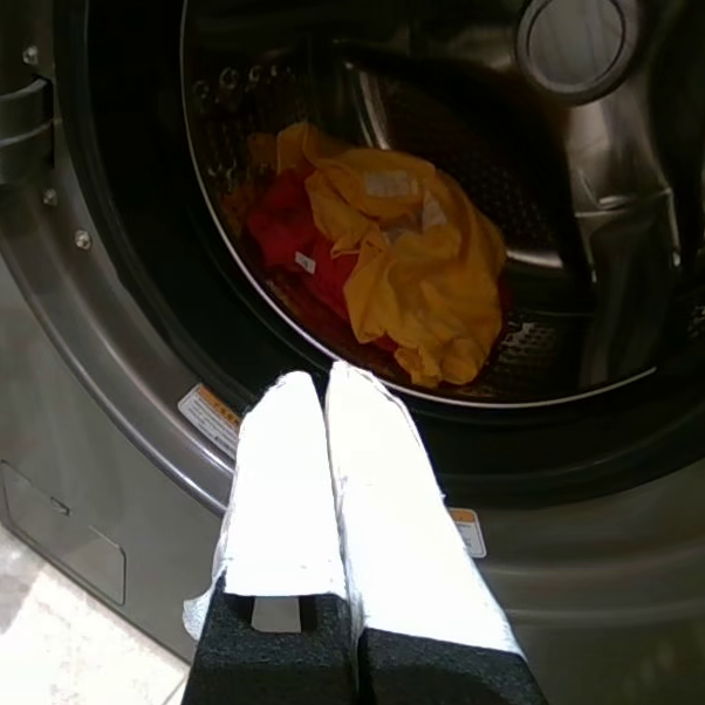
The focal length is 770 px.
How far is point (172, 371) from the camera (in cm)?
56.1
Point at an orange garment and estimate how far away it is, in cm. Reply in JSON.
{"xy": [399, 218], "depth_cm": 72.5}
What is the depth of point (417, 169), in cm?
72.6
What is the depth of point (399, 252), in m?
0.72
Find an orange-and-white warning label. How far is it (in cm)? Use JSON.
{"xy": [212, 417], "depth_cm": 55.8}
